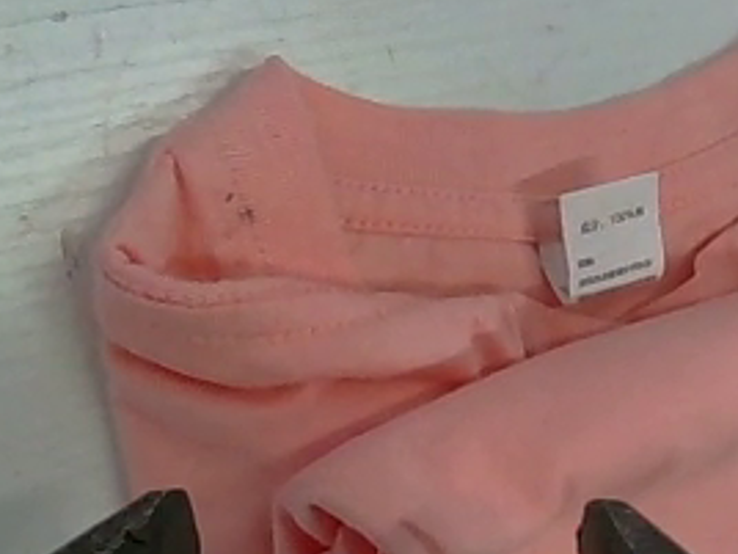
Q: Give me the range from the camera to the spot at pixel (620,453). Round it.
A: It's about 19 cm away.
Q: How much farther into the scene does the spot at pixel (521,4) lie than the spot at pixel (491,469)? Round it.
A: 6 cm.
Q: Which has the larger distance to the camera, the spot at pixel (623,73) or the spot at pixel (114,81)?
A: That's the spot at pixel (623,73).
Q: Need depth of the spot at pixel (331,365) from the camera. Round it.
A: The depth is 20 cm.
